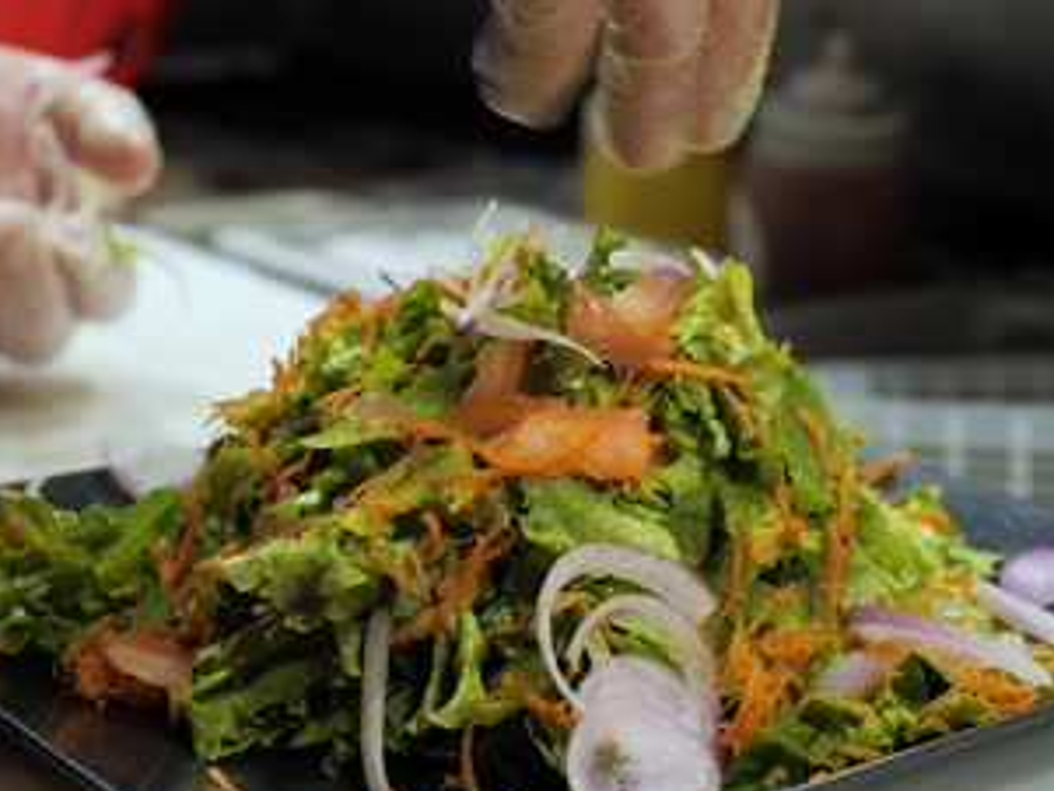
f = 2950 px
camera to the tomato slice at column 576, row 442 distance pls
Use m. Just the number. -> 0.564
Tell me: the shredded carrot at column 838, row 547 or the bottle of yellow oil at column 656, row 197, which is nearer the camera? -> shredded carrot
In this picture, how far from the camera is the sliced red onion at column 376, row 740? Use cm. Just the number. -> 54.6
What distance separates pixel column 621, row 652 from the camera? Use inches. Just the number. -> 21.7
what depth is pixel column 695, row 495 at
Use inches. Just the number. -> 22.5
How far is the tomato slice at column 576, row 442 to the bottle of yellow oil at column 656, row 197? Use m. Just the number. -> 0.570
